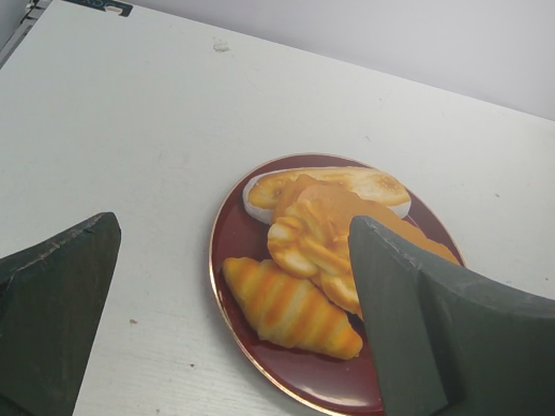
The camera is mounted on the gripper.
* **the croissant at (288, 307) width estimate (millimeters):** 65
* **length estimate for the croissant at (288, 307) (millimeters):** 148
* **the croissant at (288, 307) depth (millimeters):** 383
